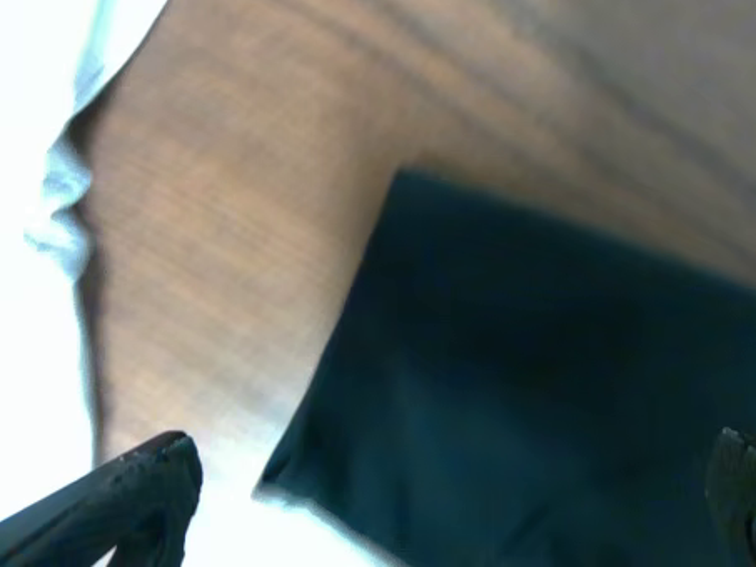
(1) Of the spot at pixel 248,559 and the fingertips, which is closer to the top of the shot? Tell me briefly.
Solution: The fingertips are nearer the top of the shot than the spot at pixel 248,559.
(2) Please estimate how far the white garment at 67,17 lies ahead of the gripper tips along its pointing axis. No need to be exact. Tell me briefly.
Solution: Around 0.10 m forward.
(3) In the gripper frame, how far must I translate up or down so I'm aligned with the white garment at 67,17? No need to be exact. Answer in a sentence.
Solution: The white garment at 67,17 is 0.07 m up.
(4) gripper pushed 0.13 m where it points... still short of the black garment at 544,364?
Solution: No.
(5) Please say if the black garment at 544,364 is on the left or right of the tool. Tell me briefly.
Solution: Confirmed: right.
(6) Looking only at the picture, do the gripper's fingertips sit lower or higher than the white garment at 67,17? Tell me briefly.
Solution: The gripper's fingertips are lower in the picture.
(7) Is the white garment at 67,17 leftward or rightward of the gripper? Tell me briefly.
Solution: Left, judging by the image.
